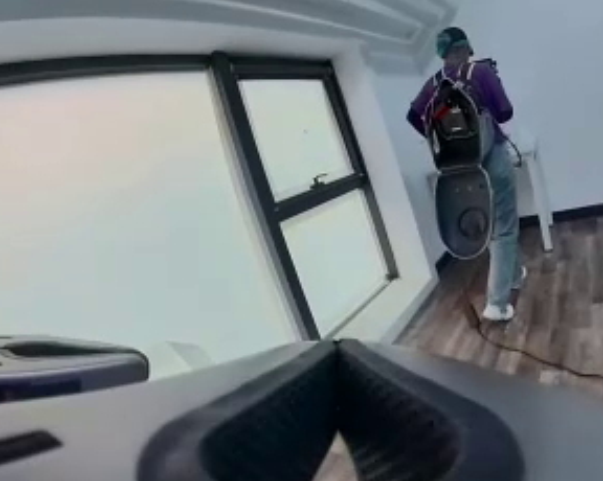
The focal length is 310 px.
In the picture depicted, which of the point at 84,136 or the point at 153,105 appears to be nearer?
the point at 84,136

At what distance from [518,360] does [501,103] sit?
119.3cm

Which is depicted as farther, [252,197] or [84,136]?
[252,197]

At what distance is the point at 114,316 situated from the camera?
1.19 m

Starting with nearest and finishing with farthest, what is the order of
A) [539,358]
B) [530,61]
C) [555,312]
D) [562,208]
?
[539,358]
[555,312]
[530,61]
[562,208]

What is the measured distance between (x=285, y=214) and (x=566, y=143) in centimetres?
218.8

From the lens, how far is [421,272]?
2112mm

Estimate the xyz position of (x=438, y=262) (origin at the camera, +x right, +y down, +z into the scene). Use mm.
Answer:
(1024, 188, 2245)

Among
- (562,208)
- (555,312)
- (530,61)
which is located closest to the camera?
(555,312)

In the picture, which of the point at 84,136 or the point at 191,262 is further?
the point at 191,262

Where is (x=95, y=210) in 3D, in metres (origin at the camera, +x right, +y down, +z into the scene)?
(-0.828, -0.097, 1.161)

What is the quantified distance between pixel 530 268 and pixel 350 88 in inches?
67.52

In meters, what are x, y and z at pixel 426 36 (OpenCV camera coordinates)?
(1.092, -1.797, 2.275)

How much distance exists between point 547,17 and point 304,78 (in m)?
1.93

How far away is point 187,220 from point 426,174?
1.75 m

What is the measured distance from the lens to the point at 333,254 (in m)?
1.99

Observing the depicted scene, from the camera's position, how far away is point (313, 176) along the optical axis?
1900 mm

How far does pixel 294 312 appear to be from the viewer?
5.497ft

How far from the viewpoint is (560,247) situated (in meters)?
1.76

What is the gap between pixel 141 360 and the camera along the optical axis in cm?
18.1

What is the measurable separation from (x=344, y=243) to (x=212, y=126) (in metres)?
1.10

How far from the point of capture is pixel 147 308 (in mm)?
1278

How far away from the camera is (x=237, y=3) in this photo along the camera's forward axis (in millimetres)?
1242
